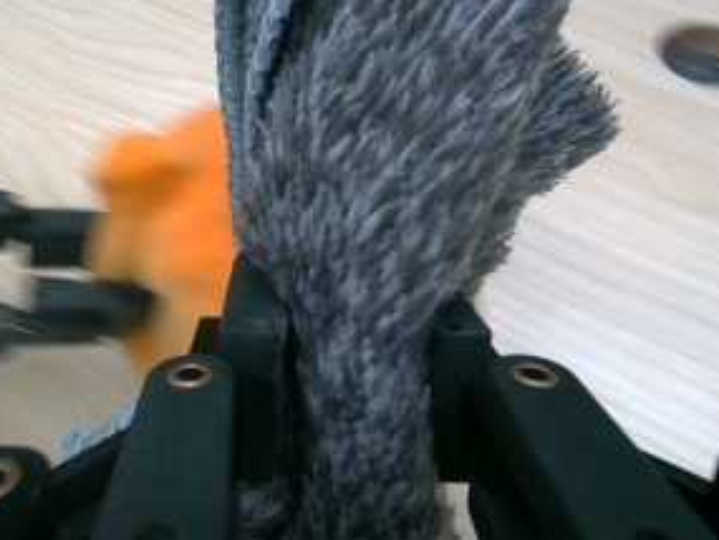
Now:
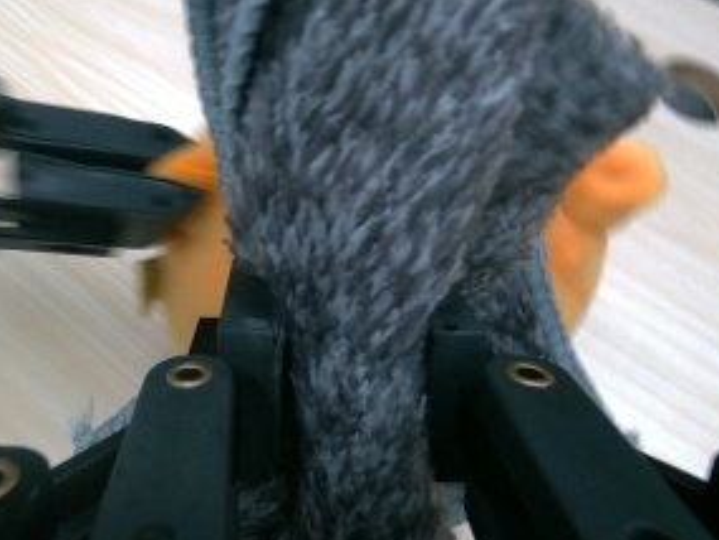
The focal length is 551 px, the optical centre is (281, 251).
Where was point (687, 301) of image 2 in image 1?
out of view
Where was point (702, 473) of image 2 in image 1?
out of view
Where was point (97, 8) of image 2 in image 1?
[97, 75]
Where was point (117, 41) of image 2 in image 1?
[114, 101]
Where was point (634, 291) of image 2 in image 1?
[656, 273]
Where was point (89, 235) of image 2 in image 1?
moved
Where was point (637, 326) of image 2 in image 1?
[663, 311]
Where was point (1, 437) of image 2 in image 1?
hidden
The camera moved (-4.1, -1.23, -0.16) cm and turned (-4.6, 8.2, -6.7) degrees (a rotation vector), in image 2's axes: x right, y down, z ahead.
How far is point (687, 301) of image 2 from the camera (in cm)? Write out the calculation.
In image 1: out of view, so can't triangulate
Depth ~ 25.6 cm
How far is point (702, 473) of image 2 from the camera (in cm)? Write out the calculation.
In image 1: out of view, so can't triangulate
Depth ~ 22.2 cm
